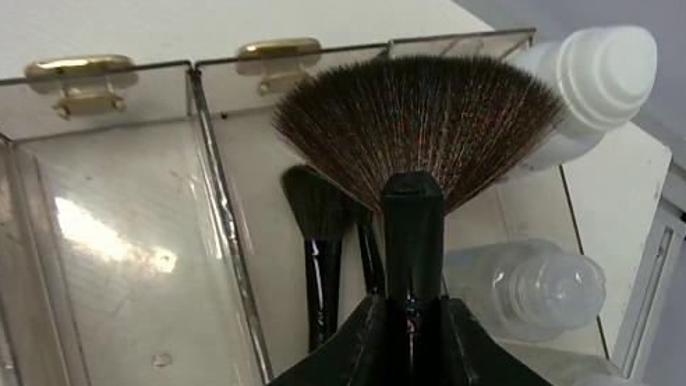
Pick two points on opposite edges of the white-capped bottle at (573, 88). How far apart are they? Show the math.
Actual size ≈ 3.6 cm
Edge pixels: (558, 42), (593, 145)
Size in the image = √((593 - 558)² + (145 - 42)²) = 109 px
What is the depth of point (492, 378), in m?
0.087
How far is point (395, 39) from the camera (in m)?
0.301
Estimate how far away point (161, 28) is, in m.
0.262
